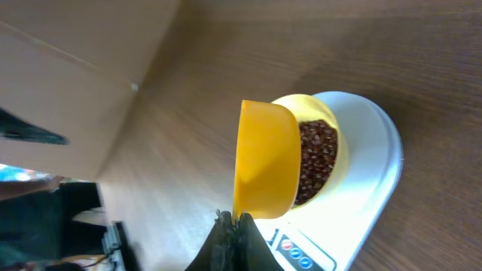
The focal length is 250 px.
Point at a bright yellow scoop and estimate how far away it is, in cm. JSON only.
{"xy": [268, 151], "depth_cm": 11.0}
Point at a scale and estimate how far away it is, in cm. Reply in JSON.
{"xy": [315, 237], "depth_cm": 25.4}
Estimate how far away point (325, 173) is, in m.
0.241
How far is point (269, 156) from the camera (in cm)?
10.9
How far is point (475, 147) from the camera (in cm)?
20.7
